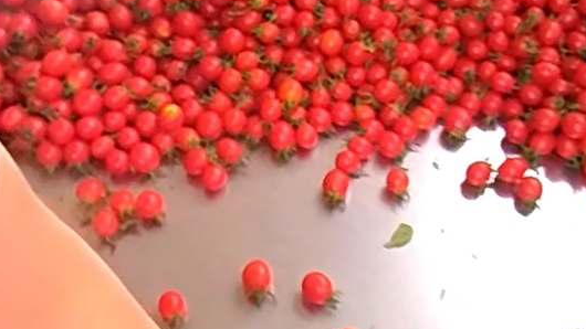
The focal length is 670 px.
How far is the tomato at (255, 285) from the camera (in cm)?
61.7
